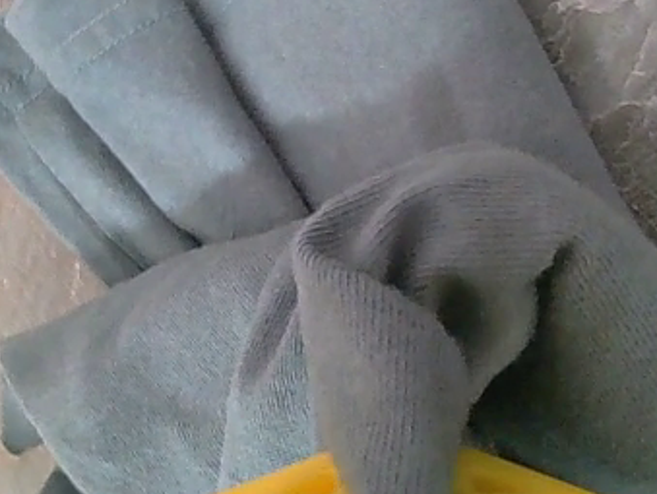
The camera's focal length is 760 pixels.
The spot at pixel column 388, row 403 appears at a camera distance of 0.07 m.
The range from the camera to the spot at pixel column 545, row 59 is 0.12 m.
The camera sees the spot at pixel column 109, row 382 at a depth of 0.16 m.
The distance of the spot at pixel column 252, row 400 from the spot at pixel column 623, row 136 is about 0.07 m.
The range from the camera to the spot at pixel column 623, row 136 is 0.12 m.
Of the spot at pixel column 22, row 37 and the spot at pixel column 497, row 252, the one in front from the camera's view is the spot at pixel column 497, row 252.
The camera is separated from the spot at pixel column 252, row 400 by 0.11 m.
